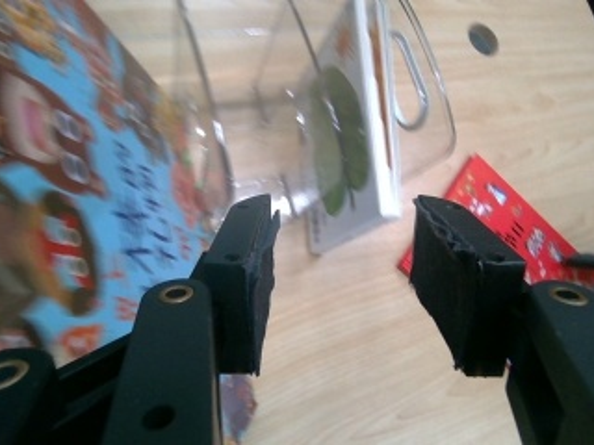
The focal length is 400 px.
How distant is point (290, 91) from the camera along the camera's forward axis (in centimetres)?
42.0

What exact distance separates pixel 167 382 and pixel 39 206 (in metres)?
0.115

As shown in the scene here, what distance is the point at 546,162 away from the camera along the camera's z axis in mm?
512

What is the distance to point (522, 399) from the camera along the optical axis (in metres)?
0.070

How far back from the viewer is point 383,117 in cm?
27.9

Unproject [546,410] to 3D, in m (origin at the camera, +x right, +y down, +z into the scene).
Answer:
(0.042, 0.031, 0.066)

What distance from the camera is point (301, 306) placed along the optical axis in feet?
1.201

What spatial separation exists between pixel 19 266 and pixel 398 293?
33.8cm

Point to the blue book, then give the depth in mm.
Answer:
(51,186), 148 mm

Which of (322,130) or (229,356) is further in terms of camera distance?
(322,130)

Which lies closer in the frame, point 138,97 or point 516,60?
point 138,97

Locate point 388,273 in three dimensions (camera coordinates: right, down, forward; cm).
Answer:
(9.2, 5.1, 40.1)

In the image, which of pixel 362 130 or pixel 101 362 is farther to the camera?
pixel 362 130

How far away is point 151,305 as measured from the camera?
70mm

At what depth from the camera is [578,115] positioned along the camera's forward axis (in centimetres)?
55.4

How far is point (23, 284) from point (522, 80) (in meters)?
0.607

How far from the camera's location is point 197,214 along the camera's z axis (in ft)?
1.082

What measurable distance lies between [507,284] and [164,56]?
15.57 inches
